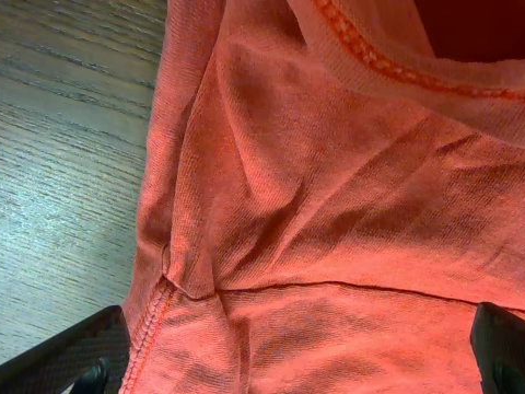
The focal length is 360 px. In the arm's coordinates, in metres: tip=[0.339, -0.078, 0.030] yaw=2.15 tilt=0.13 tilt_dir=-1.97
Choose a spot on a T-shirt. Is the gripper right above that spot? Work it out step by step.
T-shirt: at (390, 219)
Spot straight below the gripper: (305, 272)
Offset right in the picture ~ 0.026 m
Offset up in the picture ~ 0.020 m
Picture right, in the arm's axes = (cos(yaw), sin(yaw)) = (cos(2.15), sin(2.15)) = (-0.547, 0.837)
Picture up, in the arm's axes = (-sin(yaw), cos(yaw)) = (-0.837, -0.547)
Move = offset right * picture right + offset up * picture up = 0.026 * (-0.547, 0.837) + 0.020 * (-0.837, -0.547) = (-0.031, 0.011) m
Target = tip + move = (0.339, -0.078) + (-0.031, 0.011) = (0.308, -0.067) m
Length of the move = sqrt((-0.031)**2 + 0.011**2) = 0.033 m
Lined up (within 0.02 m)? 0.033 >= 0.02, so no
